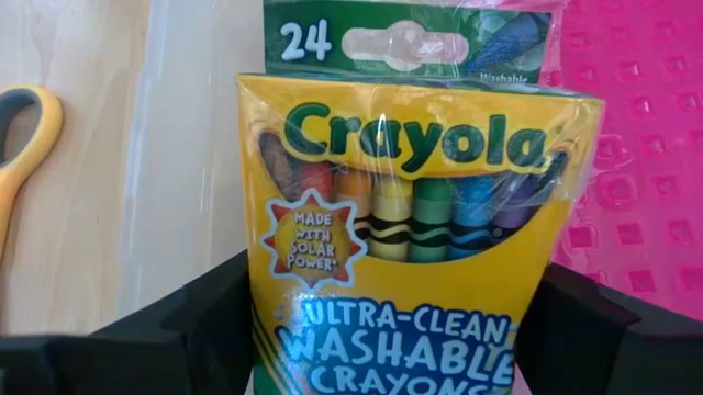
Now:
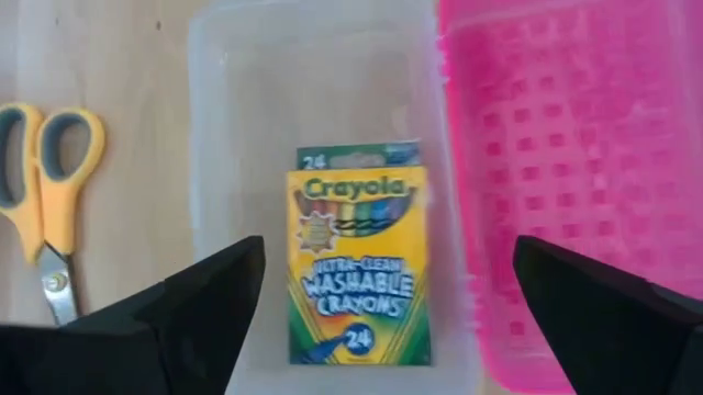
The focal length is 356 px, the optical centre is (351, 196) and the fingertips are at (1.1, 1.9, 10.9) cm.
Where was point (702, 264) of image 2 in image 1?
out of view
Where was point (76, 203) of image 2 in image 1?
[13, 200]
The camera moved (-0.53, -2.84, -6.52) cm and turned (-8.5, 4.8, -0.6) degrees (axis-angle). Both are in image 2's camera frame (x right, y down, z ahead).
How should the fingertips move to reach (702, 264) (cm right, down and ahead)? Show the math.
In image 1: out of view, so can't triangulate
Estimated depth ≈ 18.0 cm
Right of the camera ≈ 17.9 cm
Down from the camera ≈ 3.5 cm
From the fingertips = (right, down, depth) - fingertips = (17.9, 3.5, 18.0) - (1.1, 1.9, 10.9) = (16.8, 1.6, 7.1) cm
Would closing now pinch that exact spot? no
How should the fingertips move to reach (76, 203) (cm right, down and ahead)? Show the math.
In image 1: (13, 200)
Lens distortion: small
Corrected for the turn = (13, 200) rotated by (8.5, -4.8, 0.6) degrees = (-53, 141)
Shift in x = -53 - 76 = -129 px
Pixels from centre = -53 - 351 = -404 px
Depth = (focal length · move right - pixels from centre · move ahead) / shift = (356 · (-0.53) - (-404) · (-6.52)) / (-129) = (-188.68 - 2634.08) / (-129) = -2822.76 / (-129) = 21.9 cm
Right of the camera ≈ -17.2 cm
Down from the camera ≈ 0.4 cm
From the fingertips = (right, down, depth) - fingertips = (-17.2, 0.4, 21.9) - (1.1, 1.9, 10.9) = (-18.3, -1.5, 11.0) cm
Would closing now pinch that exact spot? no
